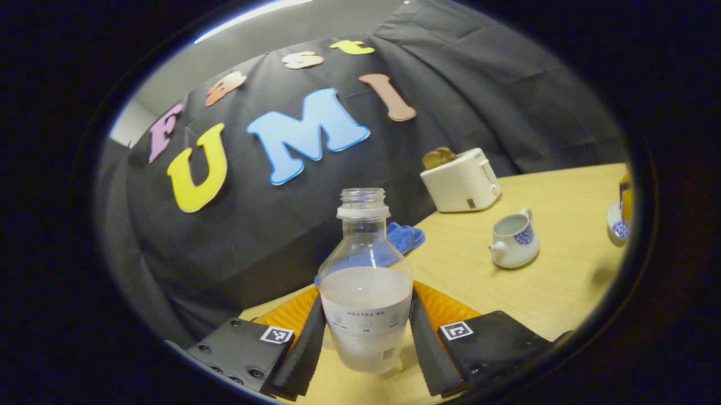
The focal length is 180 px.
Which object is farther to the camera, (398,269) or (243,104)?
(243,104)

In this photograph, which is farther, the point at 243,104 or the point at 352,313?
the point at 243,104

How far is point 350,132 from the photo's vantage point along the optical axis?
0.487 meters

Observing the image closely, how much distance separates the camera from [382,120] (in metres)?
0.512

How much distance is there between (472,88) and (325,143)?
629 millimetres

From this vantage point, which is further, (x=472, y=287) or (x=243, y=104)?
(x=243, y=104)

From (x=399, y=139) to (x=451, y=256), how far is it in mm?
421

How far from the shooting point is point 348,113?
0.483 metres

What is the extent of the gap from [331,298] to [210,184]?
547mm

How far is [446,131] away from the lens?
1.680 feet

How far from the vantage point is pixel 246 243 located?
428 mm

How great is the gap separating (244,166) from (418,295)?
0.523 metres

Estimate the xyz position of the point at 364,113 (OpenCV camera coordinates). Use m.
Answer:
(0.010, -0.329, 0.497)

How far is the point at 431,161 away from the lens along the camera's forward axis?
472 mm

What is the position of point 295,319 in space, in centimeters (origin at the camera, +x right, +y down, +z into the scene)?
(-3.7, 7.1, 7.6)

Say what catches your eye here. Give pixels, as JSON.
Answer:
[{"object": "water bottle", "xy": [366, 292]}]

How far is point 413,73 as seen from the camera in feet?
1.626

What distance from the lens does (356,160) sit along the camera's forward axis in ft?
1.632
